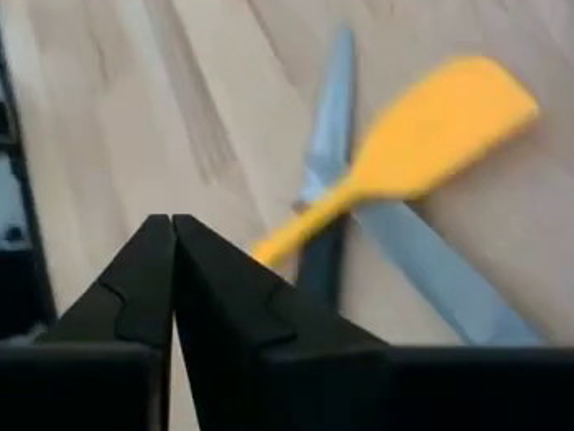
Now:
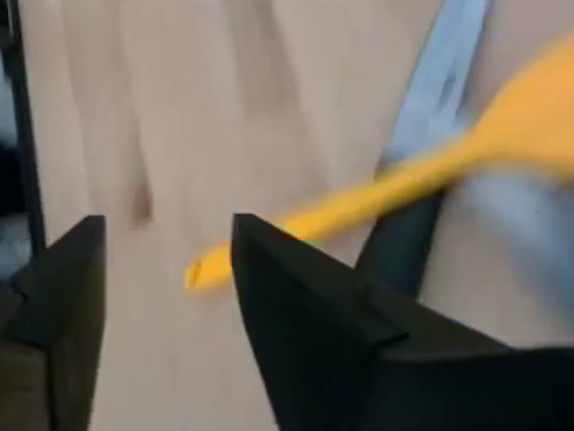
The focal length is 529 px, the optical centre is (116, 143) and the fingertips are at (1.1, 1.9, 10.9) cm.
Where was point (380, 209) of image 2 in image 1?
[302, 239]
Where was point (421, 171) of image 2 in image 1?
[324, 205]
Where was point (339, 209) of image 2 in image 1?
[274, 243]
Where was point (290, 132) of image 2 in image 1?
[234, 193]
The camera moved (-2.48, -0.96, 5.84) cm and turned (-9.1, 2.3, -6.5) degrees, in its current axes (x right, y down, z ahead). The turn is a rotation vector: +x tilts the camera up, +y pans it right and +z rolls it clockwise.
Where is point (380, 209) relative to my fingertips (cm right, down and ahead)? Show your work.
Same point in image 1: (302, 239)
Lens distortion: small
Without the rotation = (302, 239) rotated by (9.1, -2.3, 6.5) degrees = (268, 172)
Shift in x = 268 − 380 = -112 px
Pixels from centre = 268 − 116 = 152 px
Depth = (focal length × move right − pixels from centre × move ahead) ÷ shift = (529 × (-2.48) − 152 × 5.84) ÷ (-112) = (-1311.92 − 887.68) ÷ (-112) = -2199.6 ÷ (-112) = 19.6 cm
Right of the camera = (x − centre x) × depth ÷ focal length = (380 − 116) × 19.6 ÷ 529 = 9.8 cm
Down from the camera = (y − centre y) × depth ÷ focal length = (209 − 143) × 19.6 ÷ 529 = 2.4 cm
From the fingertips = (right, down, depth) − fingertips = (9.8, 2.4, 19.6) − (1.1, 1.9, 10.9) = (8.7, 0.5, 8.7) cm
If I closed now, would that point be between the fingertips? no
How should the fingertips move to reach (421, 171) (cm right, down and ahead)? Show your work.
Same point in image 1: (324, 205)
Lens distortion: small
Without the rotation = (324, 205) rotated by (9.1, -2.3, 6.5) degrees = (295, 142)
Shift in x = 295 − 421 = -126 px
Pixels from centre = 295 − 116 = 179 px
Depth = (focal length × move right − pixels from centre × move ahead) ÷ shift = (529 × (-2.48) − 179 × 5.84) ÷ (-126) = (-1311.92 − 1045.36) ÷ (-126) = -2357.28 ÷ (-126) = 18.7 cm
Right of the camera = (x − centre x) × depth ÷ focal length = (421 − 116) × 18.7 ÷ 529 = 10.8 cm
Down from the camera = (y − centre y) × depth ÷ focal length = (171 − 143) × 18.7 ÷ 529 = 1.0 cm
From the fingertips = (right, down, depth) − fingertips = (10.8, 1.0, 18.7) − (1.1, 1.9, 10.9) = (9.7, -0.9, 7.8) cm
If I closed now, would that point be between the fingertips? no
